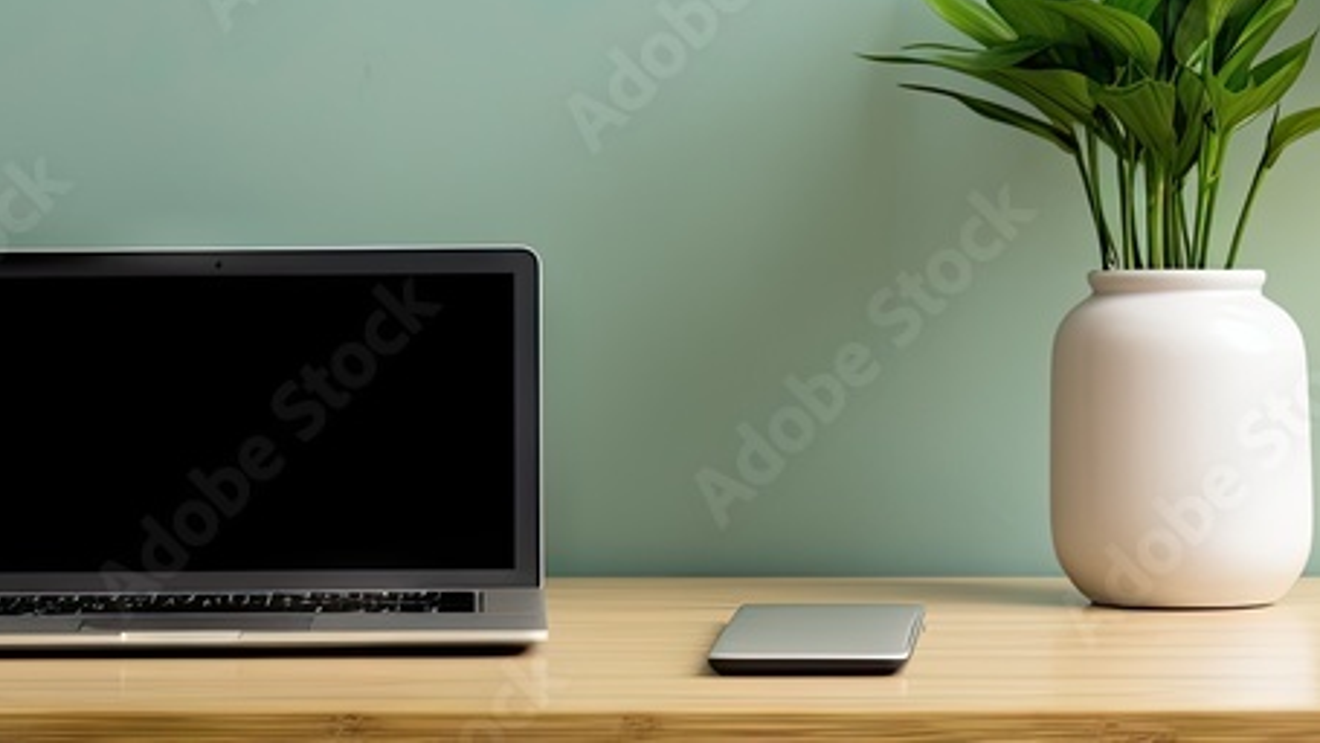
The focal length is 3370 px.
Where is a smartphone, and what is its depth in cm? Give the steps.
Position in the image: (816, 639)
Edges: (709, 648), (918, 634)
Size in pixels = √((918 - 709)² + (648 - 634)²) = 209 px
Physical size ≈ 9.6 cm
Depth = focal length · physical size / size in pixels = 3370 · 9.6 / 209 = 154.8 cm
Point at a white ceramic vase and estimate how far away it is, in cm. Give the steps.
Position in the image: (1179, 442)
Edges: (1170, 271), (1188, 605)
Size in pixels = √((1188 - 1170)² + (605 - 271)²) = 334 px
Physical size ≈ 16.7 cm
Depth = focal length · physical size / size in pixels = 3370 · 16.7 / 334 = 168.5 cm
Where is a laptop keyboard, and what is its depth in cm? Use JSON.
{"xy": [201, 602], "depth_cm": 166.1}
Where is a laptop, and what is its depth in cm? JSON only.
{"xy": [207, 451], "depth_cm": 171.4}
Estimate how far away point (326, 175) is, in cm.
185.5
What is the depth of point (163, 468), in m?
1.712
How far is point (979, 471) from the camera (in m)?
1.847
